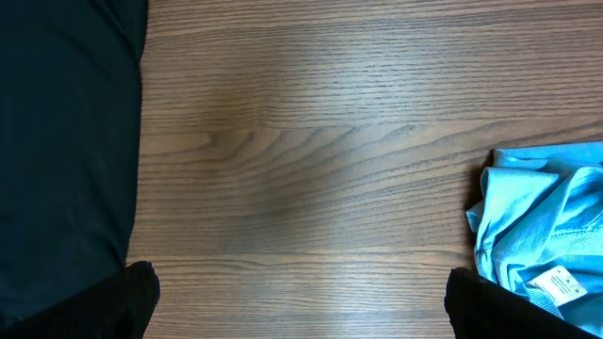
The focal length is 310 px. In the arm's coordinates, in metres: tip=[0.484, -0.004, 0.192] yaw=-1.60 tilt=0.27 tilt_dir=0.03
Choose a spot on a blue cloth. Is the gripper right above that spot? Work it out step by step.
Blue cloth: at (537, 217)
Where the gripper would land: (305, 168)
Offset right in the image: about 0.202 m
Offset up in the image: about -0.035 m
Image right, in the arm's axes = (cos(yaw), sin(yaw)) = (cos(-1.60), sin(-1.60)) = (-0.029, -1.000)
Image up, in the arm's axes = (-sin(yaw), cos(yaw)) = (1.000, -0.029)
Move = offset right * image right + offset up * image up = 0.202 * (-0.029, -1.000) + (-0.035) * (1.000, -0.029) = (-0.041, -0.201) m
New position = tip + move = (0.484, -0.004) + (-0.041, -0.201) = (0.443, -0.205) m
Distance to move = sqrt((-0.041)^2 + (-0.201)^2) = 0.205 m
Lined up (within 0.02 m)? 0.205 >= 0.02, so no
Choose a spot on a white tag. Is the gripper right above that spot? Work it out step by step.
White tag: at (556, 282)
Where the gripper would land: (305, 168)
Offset right in the image: about 0.235 m
Offset up in the image: about -0.101 m
Image right, in the arm's axes = (cos(yaw), sin(yaw)) = (cos(-1.60), sin(-1.60)) = (-0.029, -1.000)
Image up, in the arm's axes = (-sin(yaw), cos(yaw)) = (1.000, -0.029)
Move = offset right * image right + offset up * image up = 0.235 * (-0.029, -1.000) + (-0.101) * (1.000, -0.029) = (-0.108, -0.232) m
New position = tip + move = (0.484, -0.004) + (-0.108, -0.232) = (0.376, -0.236) m
Distance to move = sqrt((-0.108)^2 + (-0.232)^2) = 0.256 m
Lined up (within 0.02 m)? 0.256 >= 0.02, so no
